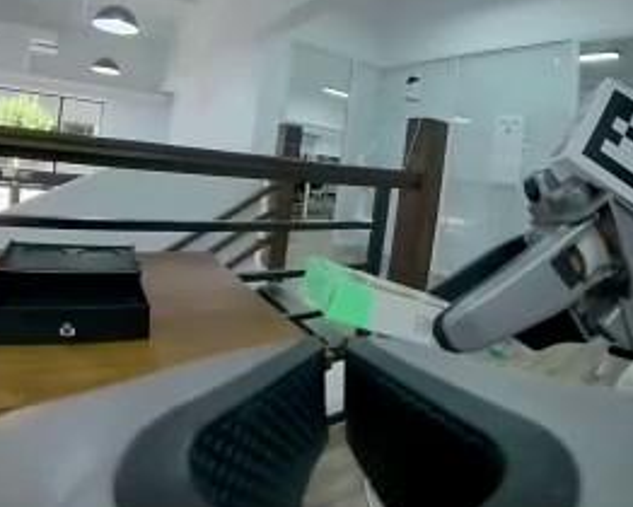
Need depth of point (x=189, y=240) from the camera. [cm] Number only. 252
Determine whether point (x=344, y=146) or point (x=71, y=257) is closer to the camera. point (x=71, y=257)
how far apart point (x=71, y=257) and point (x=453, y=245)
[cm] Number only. 359
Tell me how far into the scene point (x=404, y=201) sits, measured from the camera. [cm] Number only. 169
